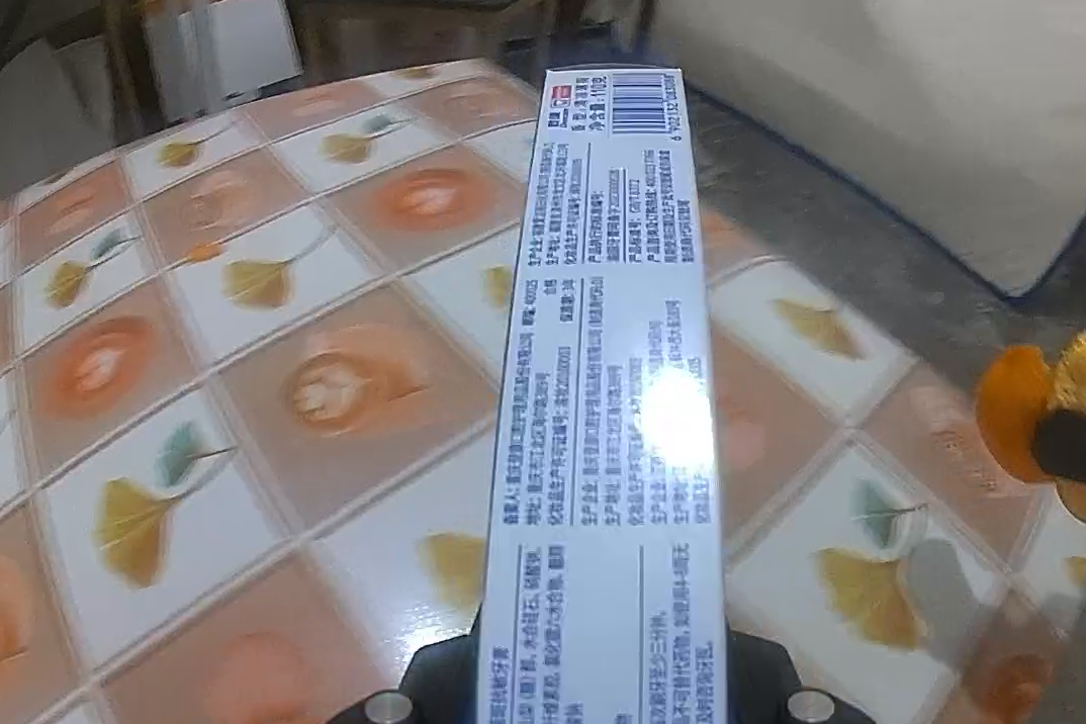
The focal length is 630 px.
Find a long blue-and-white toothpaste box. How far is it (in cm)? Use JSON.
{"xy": [602, 443], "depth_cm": 9.6}
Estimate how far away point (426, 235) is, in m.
0.309
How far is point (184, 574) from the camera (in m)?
0.187
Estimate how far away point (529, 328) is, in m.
0.105
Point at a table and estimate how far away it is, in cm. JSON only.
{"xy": [96, 423], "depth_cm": 21.6}
